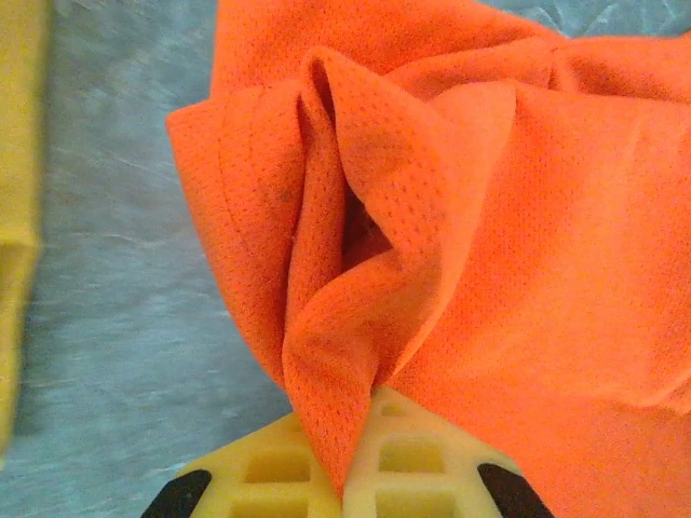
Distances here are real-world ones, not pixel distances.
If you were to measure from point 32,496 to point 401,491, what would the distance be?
0.166m

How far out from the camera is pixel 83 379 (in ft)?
0.494

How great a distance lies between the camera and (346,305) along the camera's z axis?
2.91 inches

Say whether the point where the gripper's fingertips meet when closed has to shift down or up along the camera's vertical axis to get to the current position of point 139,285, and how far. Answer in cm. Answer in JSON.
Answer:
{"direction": "up", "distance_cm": 2.6}

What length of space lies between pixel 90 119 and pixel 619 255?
0.170 metres

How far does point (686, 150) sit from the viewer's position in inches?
4.51

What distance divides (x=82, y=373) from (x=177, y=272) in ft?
0.168

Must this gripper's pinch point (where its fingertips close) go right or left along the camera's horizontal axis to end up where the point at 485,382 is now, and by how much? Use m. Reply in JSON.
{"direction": "right", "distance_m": 0.043}

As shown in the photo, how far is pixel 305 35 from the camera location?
128 mm

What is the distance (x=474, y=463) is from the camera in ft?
0.207

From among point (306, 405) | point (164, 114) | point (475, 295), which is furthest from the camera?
point (164, 114)

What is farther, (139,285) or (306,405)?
(139,285)

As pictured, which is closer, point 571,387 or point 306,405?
point 306,405

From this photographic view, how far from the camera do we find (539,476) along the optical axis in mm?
144

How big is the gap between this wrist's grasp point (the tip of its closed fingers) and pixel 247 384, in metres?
0.069

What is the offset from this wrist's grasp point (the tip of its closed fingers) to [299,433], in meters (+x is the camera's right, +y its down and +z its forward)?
(-0.008, -0.004, -0.019)

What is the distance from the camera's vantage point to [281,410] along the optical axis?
0.505 ft

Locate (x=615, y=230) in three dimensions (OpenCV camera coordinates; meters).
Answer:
(0.077, -0.008, 0.117)

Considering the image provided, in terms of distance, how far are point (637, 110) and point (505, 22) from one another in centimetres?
4.6

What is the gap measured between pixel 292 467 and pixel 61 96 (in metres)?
0.139

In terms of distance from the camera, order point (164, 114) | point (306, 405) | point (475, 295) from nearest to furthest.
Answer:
point (306, 405)
point (475, 295)
point (164, 114)

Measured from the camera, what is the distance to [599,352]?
0.422 ft

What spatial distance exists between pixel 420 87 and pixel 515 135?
3.2 cm

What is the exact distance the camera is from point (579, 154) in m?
0.109

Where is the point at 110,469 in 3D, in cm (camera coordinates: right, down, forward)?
(-8.5, 7.7, 15.5)

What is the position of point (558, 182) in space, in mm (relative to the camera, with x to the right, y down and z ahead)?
(57, -20, 111)

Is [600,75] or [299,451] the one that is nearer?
[299,451]
